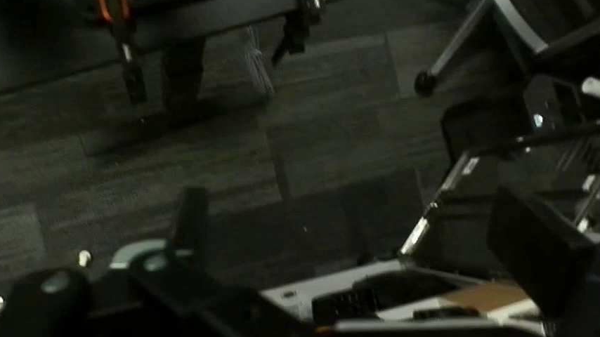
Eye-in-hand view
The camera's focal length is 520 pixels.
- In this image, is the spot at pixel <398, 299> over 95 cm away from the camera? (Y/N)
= Y
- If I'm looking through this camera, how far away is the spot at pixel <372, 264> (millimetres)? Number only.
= 1835
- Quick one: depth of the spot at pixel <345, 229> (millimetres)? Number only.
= 1876
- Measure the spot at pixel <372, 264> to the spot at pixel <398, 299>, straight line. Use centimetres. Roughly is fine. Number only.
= 47
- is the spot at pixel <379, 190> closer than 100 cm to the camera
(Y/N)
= N
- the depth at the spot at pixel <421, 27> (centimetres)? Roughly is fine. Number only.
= 206
